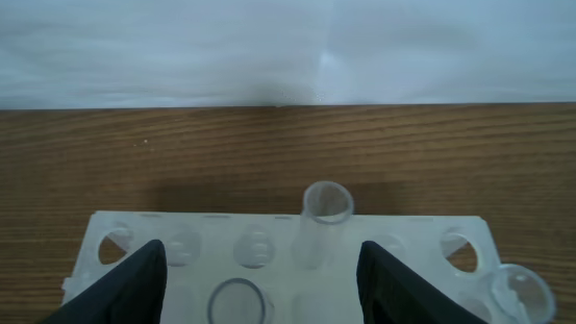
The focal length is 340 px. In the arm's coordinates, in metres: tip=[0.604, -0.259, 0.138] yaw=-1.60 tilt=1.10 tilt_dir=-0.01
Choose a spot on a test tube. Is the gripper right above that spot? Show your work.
Test tube: pixel (311, 245)
Spot straight below the gripper: (264, 298)
Offset right in the picture ≈ 0.020 m
Offset up in the picture ≈ 0.021 m
Picture right, in the arm's axes = (cos(yaw), sin(yaw)) = (cos(-1.60), sin(-1.60)) = (-0.029, -1.000)
Picture up, in the arm's axes = (-sin(yaw), cos(yaw)) = (1.000, -0.029)
Move = offset right × picture right + offset up × picture up = 0.020 × (-0.029, -1.000) + 0.021 × (1.000, -0.029) = (0.020, -0.021) m
Goal = tip + move = (0.604, -0.259) + (0.020, -0.021) = (0.624, -0.280) m
Distance to move = √(0.020² + (-0.021)²) = 0.029 m
Lined up (within 0.02 m)? 0.029 ≥ 0.02, so no
